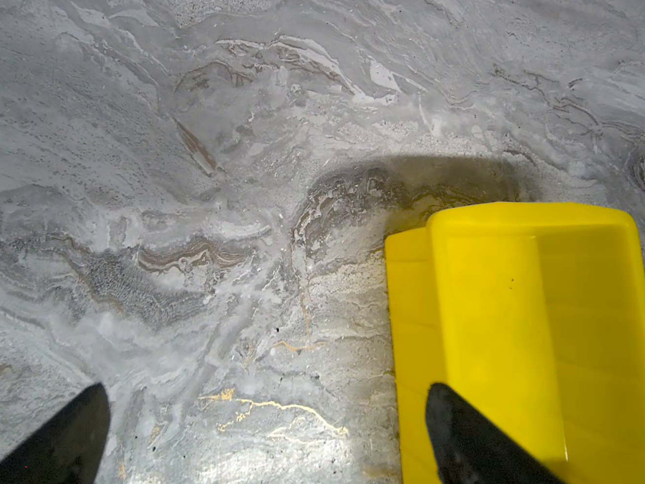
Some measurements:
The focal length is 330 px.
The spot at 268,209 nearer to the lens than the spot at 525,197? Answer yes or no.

yes

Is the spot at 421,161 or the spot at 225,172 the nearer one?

spot at 225,172

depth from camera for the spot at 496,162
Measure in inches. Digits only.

13.7

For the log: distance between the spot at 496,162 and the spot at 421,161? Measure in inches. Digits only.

3.2

